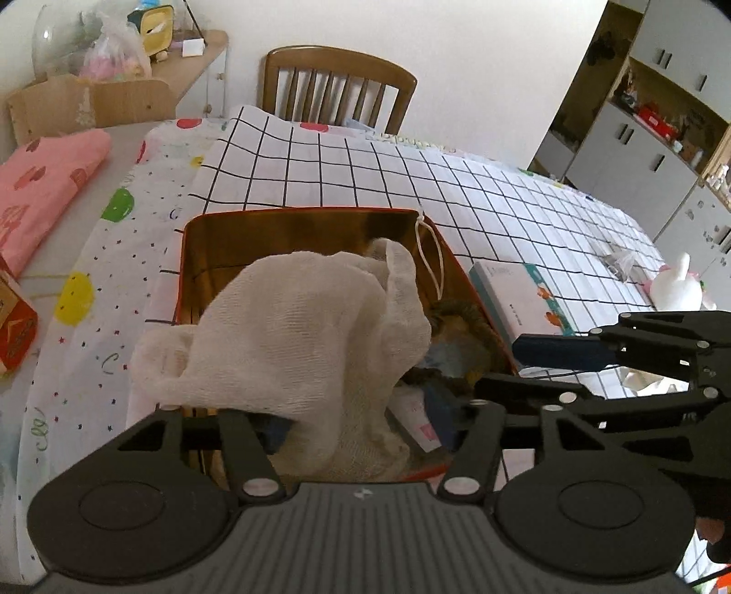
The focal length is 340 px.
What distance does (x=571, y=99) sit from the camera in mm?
2275

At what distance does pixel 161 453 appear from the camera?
2.49 inches

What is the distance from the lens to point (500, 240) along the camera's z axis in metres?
0.382

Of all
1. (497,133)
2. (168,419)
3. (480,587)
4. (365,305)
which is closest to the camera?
(480,587)

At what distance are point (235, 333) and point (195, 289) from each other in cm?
12.5

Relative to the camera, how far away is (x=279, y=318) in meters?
0.129

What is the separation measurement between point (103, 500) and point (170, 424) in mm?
35

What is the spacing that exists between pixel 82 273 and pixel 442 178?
1.426 feet

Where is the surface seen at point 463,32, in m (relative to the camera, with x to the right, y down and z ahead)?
(0.341, -0.915, 0.838)

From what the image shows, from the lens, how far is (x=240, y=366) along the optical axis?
112mm

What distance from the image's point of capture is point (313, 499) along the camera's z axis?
0.055 meters

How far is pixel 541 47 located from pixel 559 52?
0.322ft

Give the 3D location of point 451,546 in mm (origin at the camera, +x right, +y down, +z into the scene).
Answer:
(14, 38, 42)

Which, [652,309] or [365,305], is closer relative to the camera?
[365,305]

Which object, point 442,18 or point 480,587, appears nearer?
point 480,587

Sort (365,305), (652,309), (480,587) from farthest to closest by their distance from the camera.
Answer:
(652,309) → (365,305) → (480,587)

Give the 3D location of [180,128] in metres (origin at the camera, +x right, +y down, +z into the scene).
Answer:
(-0.258, -0.250, 0.388)

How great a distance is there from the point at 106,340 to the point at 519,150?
1548mm

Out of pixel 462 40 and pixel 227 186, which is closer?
pixel 227 186

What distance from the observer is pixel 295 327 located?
13.0cm

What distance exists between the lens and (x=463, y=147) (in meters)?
1.232

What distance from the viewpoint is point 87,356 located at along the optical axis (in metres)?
0.184

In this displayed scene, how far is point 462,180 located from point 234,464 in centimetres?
47.3
